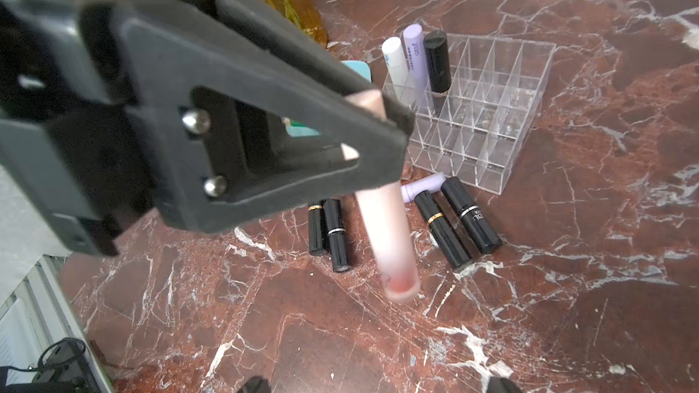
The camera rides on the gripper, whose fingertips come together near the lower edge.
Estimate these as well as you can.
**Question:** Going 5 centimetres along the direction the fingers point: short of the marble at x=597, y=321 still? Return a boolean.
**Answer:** true

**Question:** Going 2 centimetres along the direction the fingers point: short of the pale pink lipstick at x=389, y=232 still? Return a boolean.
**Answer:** true

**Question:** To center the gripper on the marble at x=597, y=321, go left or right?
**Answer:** right

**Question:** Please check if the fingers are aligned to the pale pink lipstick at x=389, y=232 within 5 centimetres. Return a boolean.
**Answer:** true

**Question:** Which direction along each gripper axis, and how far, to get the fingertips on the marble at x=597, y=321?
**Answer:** right: 16.5 centimetres, down: 6.9 centimetres, forward: 10.2 centimetres

